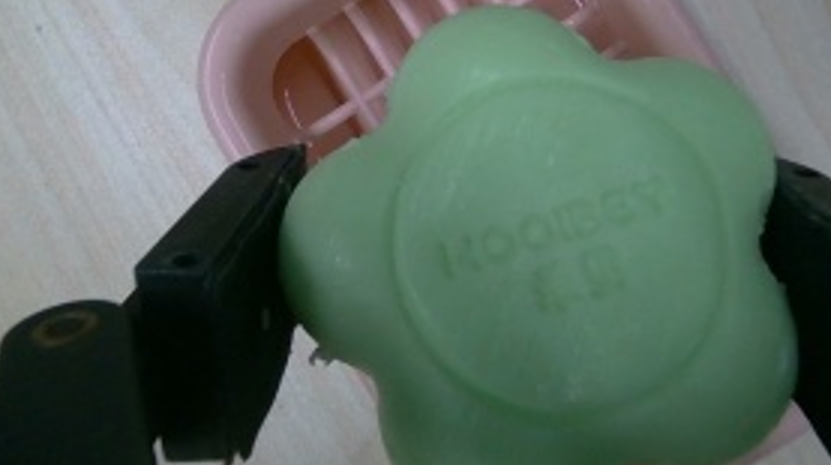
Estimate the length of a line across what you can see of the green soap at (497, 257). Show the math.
True span ~ 5.6 cm
Opposite edges: (286, 282), (760, 226)
Span in the image = sqrt((760 - 286)**2 + (282 - 226)**2) = 477 px
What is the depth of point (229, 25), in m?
0.12
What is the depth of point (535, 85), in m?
0.07
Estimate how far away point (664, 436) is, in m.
0.07
